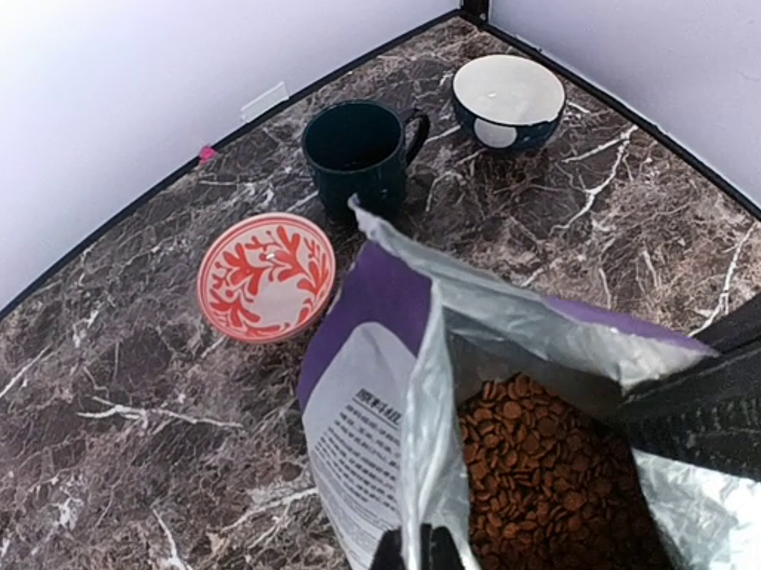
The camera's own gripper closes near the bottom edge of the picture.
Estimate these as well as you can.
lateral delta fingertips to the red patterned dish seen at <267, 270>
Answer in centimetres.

left 12.5

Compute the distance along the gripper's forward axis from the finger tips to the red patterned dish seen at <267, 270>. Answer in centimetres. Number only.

33.6

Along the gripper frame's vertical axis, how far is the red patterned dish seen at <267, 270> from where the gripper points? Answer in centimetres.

down 8.2

